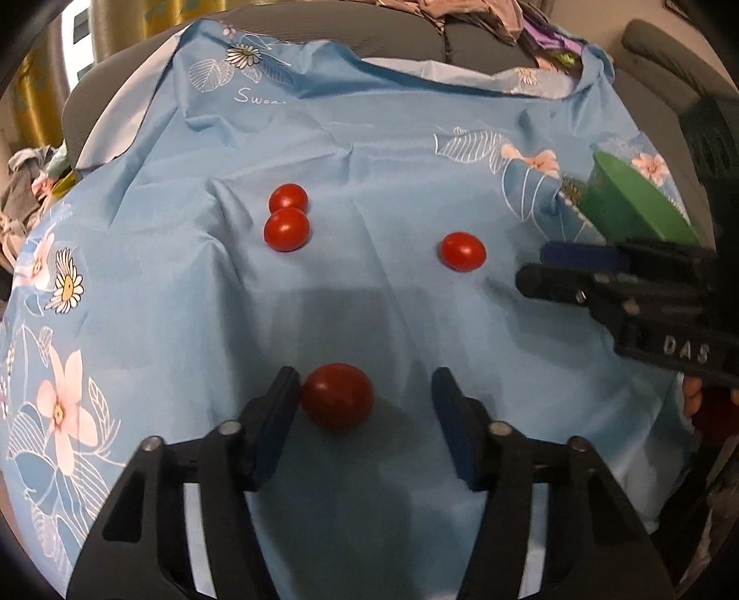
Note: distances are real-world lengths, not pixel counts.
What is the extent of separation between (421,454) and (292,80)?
0.489 meters

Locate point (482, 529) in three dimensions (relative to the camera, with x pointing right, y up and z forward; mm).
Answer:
(22, -44, 38)

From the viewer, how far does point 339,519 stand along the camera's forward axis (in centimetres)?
9.6

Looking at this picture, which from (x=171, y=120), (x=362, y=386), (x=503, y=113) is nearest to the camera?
(x=362, y=386)

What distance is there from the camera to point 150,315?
0.133 meters

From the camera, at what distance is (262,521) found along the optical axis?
0.287 feet

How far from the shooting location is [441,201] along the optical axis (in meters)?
0.219

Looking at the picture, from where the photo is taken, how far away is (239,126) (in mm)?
259

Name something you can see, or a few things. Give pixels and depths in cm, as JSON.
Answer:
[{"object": "lone tomato", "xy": [462, 251], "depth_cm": 16.7}, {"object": "blue floral cloth", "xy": [369, 153], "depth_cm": 21.1}]

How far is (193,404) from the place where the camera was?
11.4 cm

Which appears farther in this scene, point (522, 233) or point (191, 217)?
point (522, 233)

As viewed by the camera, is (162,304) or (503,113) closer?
(162,304)

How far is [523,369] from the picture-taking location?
0.472 ft

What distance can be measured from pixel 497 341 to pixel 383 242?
99 millimetres

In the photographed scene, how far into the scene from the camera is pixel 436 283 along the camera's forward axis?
174 mm

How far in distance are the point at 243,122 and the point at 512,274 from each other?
33.6 cm

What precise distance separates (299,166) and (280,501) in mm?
214

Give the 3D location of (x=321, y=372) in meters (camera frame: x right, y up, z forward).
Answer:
(-0.021, -0.030, 0.117)
